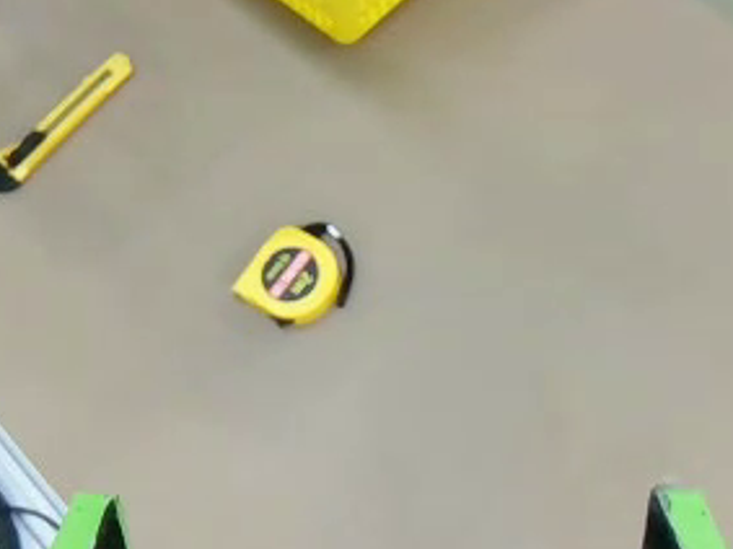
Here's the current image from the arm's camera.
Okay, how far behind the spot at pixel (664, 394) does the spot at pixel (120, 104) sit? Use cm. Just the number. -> 10.8
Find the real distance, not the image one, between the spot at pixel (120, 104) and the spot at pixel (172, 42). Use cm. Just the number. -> 6.5
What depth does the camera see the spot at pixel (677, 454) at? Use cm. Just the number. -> 57.3
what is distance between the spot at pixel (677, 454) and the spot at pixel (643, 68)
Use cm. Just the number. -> 28.5
